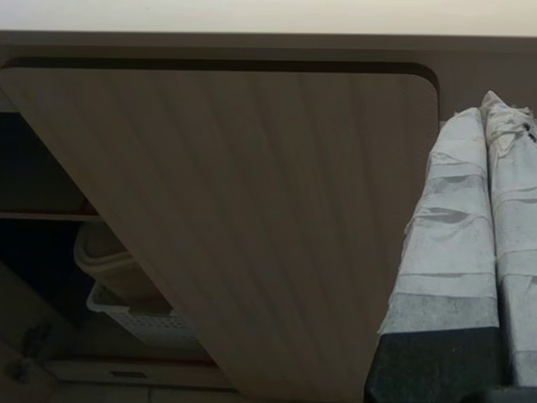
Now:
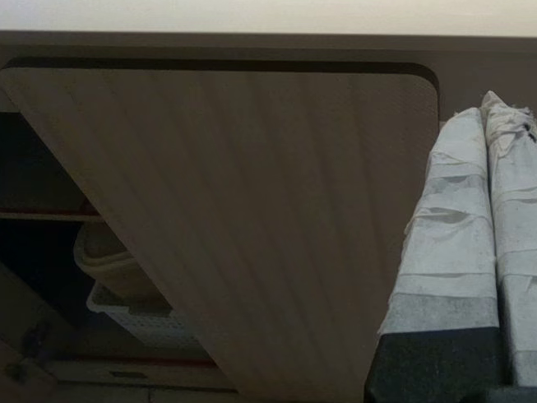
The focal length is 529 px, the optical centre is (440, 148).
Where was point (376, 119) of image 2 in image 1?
[376, 119]
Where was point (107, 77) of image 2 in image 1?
[106, 77]
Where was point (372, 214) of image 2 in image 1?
[372, 214]
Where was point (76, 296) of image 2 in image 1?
[76, 296]
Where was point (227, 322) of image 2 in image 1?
[227, 322]
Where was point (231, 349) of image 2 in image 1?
[231, 348]
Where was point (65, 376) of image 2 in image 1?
[65, 376]
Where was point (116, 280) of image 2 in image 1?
[116, 279]
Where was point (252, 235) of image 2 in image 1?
[251, 235]
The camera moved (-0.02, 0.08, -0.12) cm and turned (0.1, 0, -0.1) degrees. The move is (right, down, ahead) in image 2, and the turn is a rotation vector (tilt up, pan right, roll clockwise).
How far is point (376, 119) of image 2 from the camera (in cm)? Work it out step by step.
Same point in image 1: (376, 119)
Lens distortion: small
Without the rotation = (376, 119) rotated by (-0.1, 0, 0.1) degrees = (376, 120)
Disparity in y = 120 - 119 = 1 px, too small to triangulate
Depth by eye ~ 47.4 cm
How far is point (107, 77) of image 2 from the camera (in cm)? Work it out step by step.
Same point in image 1: (106, 77)
Lens distortion: small
Without the rotation = (106, 77) rotated by (-0.1, 0, 0.1) degrees = (106, 77)
Disparity in x = 106 - 107 = -1 px, too small to triangulate
Depth by eye ~ 45.9 cm
